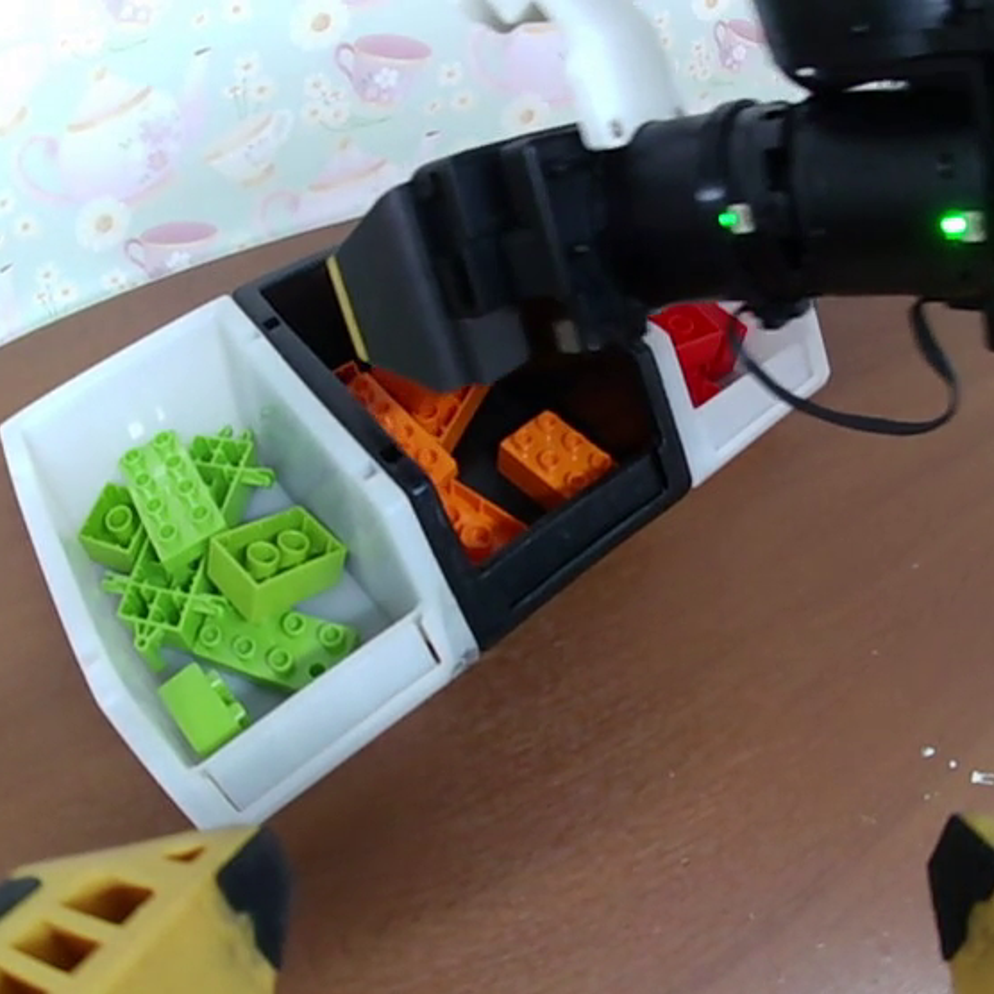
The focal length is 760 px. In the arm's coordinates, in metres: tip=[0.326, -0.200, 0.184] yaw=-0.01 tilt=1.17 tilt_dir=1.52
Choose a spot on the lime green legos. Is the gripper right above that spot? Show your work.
Lime green legos: pixel (219, 574)
Spot straight below the gripper: (541, 976)
Error right in the picture: about -0.130 m
Error up in the picture: about 0.129 m
Picture right, in the arm's axes = (cos(yaw), sin(yaw)) = (cos(-0.01), sin(-0.01)) = (1.000, -0.010)
Picture up, in the arm's axes = (-sin(yaw), cos(yaw)) = (0.010, 1.000)
Move = error right * picture right + error up * picture up = -0.130 * (1.000, -0.010) + 0.129 * (0.010, 1.000) = (-0.129, 0.130) m
New position = tip + move = (0.326, -0.200) + (-0.129, 0.130) = (0.197, -0.070) m
Distance to move = sqrt((-0.129)^2 + 0.130^2) = 0.183 m
Lined up (within 0.02 m)? 0.183 >= 0.02, so no
